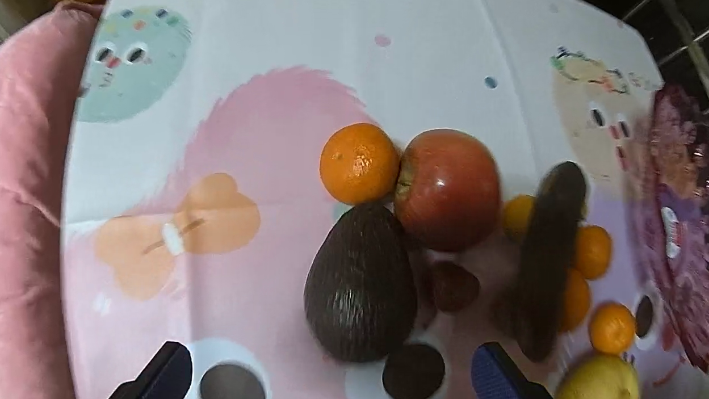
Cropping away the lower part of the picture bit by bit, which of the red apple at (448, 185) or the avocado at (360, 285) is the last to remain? the red apple
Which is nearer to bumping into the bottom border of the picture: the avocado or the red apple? the avocado
